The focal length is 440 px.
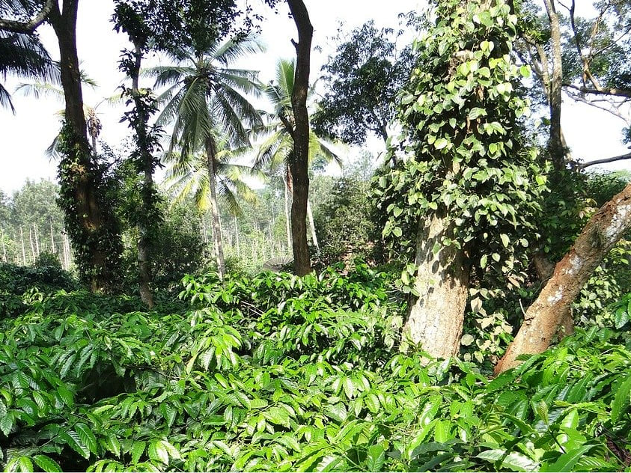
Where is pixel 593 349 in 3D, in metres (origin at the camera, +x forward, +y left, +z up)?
(1.89, -1.23, -0.50)

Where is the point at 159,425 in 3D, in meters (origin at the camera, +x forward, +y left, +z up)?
(1.94, 0.67, -0.82)

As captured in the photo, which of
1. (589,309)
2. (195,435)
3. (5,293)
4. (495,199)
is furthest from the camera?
(5,293)

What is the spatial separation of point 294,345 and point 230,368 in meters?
0.50

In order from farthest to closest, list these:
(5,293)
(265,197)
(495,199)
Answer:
1. (265,197)
2. (5,293)
3. (495,199)

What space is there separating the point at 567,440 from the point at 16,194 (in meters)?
65.3

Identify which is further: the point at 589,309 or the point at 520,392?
the point at 589,309

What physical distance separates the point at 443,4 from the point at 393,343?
2363 millimetres

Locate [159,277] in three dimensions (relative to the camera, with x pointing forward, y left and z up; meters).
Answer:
(13.25, 4.62, -1.21)

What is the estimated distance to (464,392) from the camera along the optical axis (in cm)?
187

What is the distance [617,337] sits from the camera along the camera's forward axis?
2.32 metres

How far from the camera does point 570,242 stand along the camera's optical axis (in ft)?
13.2

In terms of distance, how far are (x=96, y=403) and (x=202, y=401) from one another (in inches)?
20.6

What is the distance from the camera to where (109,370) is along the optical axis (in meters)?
2.46

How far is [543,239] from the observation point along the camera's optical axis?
134 inches

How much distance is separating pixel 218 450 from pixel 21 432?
2.47 feet

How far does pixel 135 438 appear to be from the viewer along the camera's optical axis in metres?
1.81

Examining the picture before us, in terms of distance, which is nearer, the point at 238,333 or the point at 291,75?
the point at 238,333

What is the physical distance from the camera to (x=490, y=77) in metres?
2.78

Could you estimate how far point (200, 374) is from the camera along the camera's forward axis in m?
2.40

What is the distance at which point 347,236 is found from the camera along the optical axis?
53.9 feet

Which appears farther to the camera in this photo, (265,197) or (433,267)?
(265,197)

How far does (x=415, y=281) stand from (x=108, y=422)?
2074 mm
